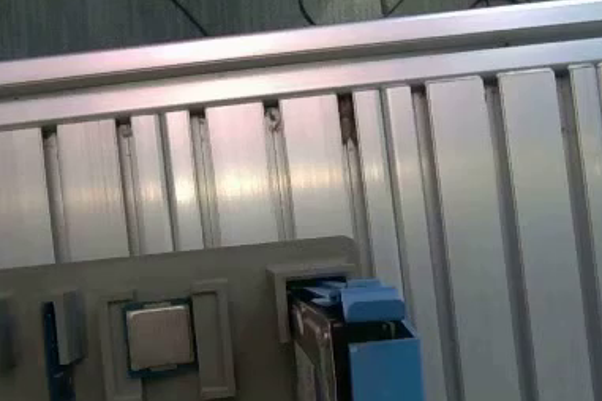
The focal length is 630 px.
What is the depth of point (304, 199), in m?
0.34
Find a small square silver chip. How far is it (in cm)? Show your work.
Position in the image: (158, 335)
Edges: (126, 339), (193, 334)
Size in pixels = √((193 − 126)² + (339 − 334)²) = 67 px
Real size ≈ 3.3 cm
Depth = focal length × real size / size in pixels = 630 × 3.3 / 67 = 31.0 cm
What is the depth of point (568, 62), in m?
0.34
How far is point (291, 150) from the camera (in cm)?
33.6
